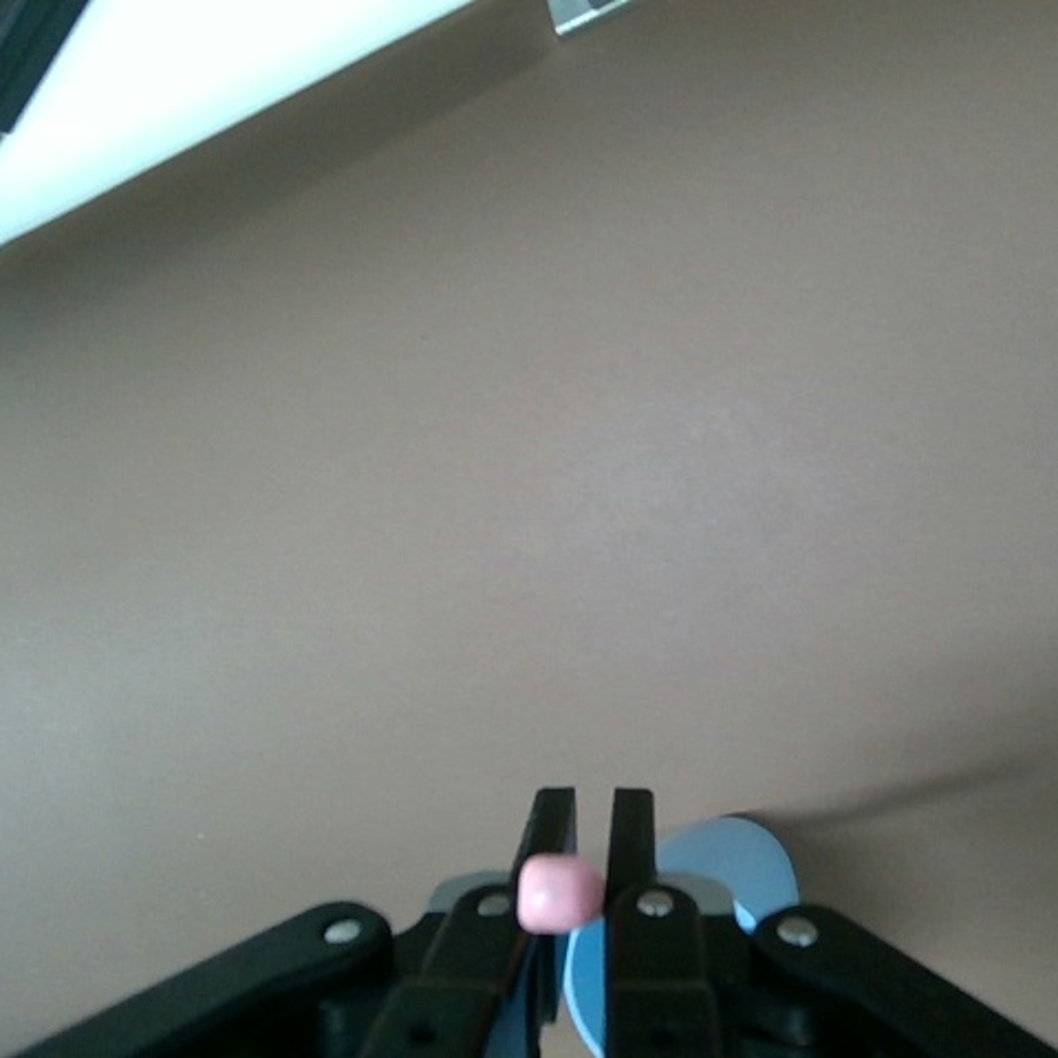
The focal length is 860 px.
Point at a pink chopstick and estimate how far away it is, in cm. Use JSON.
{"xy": [560, 891], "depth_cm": 11.7}
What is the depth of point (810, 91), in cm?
37.2
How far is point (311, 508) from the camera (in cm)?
44.8
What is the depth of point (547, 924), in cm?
11.5
